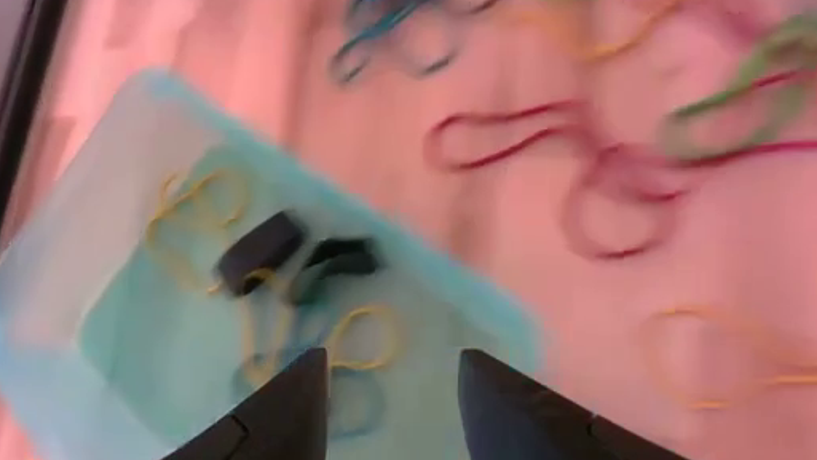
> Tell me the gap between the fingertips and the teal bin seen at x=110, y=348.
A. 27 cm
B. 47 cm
A
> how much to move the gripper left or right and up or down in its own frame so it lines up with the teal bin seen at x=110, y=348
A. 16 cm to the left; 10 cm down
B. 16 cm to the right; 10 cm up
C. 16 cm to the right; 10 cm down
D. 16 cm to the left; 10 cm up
A
